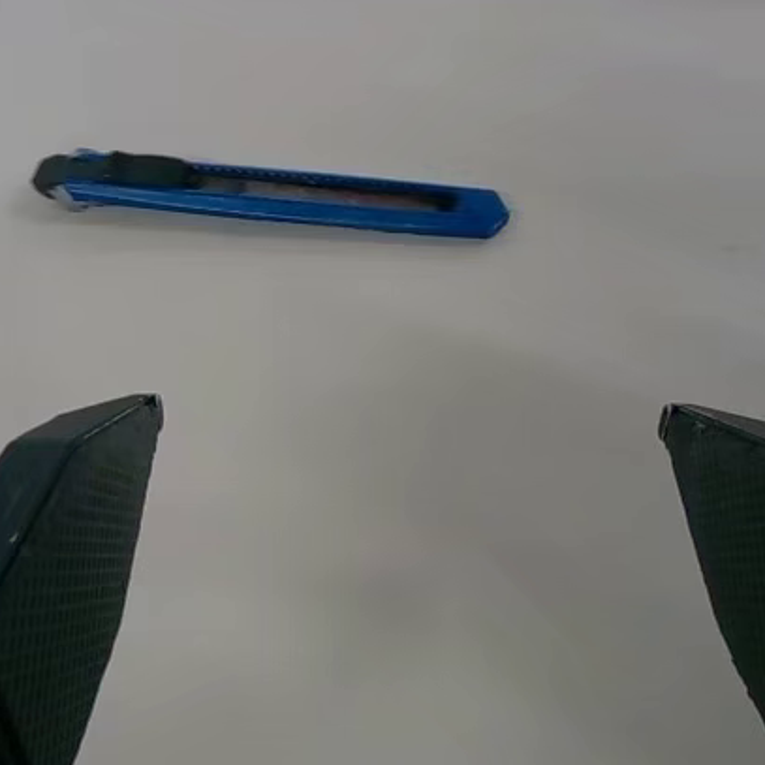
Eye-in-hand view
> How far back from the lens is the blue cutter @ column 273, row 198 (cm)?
Depth: 18.7 cm.
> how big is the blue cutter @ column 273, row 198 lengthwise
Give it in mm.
Around 121 mm, longest side.
